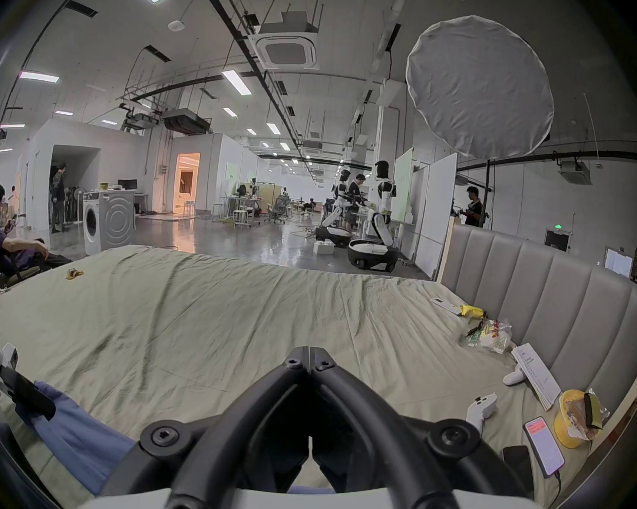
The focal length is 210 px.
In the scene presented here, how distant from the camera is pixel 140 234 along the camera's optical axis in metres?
3.445

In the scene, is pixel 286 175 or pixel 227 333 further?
pixel 286 175

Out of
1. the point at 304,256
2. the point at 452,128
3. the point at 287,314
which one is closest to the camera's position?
the point at 287,314

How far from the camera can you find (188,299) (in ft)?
1.879

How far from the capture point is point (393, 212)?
12.582 feet

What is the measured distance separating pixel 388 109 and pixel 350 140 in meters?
2.085

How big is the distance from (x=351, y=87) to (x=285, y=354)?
7303 millimetres

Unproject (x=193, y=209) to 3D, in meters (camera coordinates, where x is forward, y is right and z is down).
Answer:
(6.032, -4.092, -1.507)

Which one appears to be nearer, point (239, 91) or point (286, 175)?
point (239, 91)

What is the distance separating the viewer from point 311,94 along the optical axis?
5.778m

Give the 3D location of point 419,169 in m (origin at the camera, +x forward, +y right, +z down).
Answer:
(3.641, 1.992, -1.683)

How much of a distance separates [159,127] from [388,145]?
25.119 ft

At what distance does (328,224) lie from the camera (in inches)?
165.12

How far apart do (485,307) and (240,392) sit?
90.0 cm

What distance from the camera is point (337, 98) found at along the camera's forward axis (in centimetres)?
584.1

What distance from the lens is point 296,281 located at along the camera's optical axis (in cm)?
86.7

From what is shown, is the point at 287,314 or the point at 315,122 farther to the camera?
the point at 315,122

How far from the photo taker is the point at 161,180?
5.769 meters

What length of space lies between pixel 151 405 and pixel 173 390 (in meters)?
0.053

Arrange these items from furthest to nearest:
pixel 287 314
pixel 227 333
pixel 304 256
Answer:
pixel 304 256 > pixel 287 314 > pixel 227 333

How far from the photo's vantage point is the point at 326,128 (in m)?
6.997

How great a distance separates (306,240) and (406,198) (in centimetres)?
221.0

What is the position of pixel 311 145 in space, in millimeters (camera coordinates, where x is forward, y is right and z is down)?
(7006, -237, -3964)
